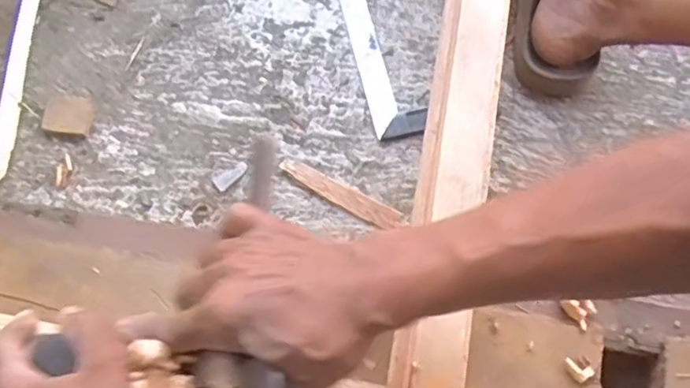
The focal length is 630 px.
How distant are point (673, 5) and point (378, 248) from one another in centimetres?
40.2

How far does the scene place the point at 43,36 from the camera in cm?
70.2

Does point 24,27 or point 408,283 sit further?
point 24,27

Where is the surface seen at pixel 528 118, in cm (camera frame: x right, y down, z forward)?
(19.1, -7.8, 65.9)

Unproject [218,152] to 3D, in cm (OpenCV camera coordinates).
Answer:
(-13.0, -4.3, 65.1)

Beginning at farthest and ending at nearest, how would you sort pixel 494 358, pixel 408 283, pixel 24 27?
pixel 24 27, pixel 494 358, pixel 408 283

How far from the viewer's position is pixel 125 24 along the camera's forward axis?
706 mm

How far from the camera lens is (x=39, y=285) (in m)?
0.555

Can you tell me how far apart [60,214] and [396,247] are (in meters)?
0.383

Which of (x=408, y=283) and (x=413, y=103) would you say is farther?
(x=413, y=103)

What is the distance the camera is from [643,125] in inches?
26.09

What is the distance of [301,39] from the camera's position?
2.288 ft

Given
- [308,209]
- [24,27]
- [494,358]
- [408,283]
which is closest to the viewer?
[408,283]

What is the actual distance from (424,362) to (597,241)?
0.616 ft

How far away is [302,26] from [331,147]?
0.152m

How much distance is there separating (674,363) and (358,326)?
335 millimetres

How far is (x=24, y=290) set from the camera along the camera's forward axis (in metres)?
0.554

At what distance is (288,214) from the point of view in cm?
62.7

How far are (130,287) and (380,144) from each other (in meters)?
0.278

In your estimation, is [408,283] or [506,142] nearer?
[408,283]

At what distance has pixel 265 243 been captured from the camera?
38.0cm

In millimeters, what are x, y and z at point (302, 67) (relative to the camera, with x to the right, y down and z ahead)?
(-46, -137, 683)

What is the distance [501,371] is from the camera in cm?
52.4
